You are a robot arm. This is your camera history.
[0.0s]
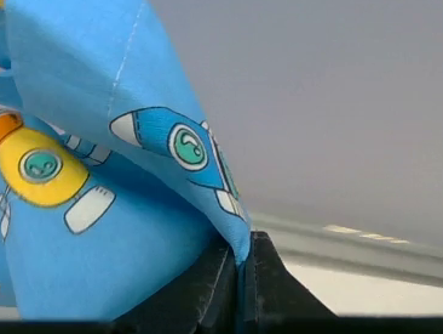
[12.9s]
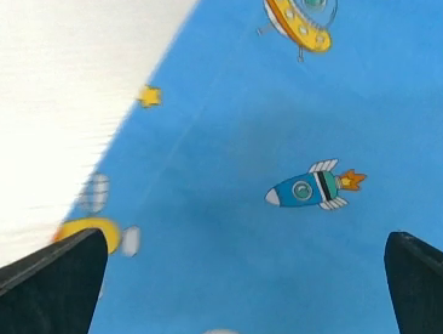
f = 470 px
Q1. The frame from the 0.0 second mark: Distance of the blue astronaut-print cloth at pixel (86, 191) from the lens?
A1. It's roughly 12.4 centimeters from the lens.

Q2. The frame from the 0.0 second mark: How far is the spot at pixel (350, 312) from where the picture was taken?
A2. Somewhere near 51.5 centimeters.

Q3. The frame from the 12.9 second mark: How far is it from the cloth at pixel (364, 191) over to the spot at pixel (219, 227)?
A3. I'd say 8.7 centimeters.

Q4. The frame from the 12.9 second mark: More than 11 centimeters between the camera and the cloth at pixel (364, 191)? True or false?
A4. true

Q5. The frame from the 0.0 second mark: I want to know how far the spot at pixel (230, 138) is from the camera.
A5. 41.7 centimeters.

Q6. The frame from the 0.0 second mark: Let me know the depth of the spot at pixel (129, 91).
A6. Depth: 10.7 centimeters.

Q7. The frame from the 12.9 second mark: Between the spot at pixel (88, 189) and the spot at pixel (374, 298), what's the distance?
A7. Somewhere around 17.5 centimeters.

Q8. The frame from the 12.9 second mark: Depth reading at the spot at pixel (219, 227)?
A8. That's 26.6 centimeters.

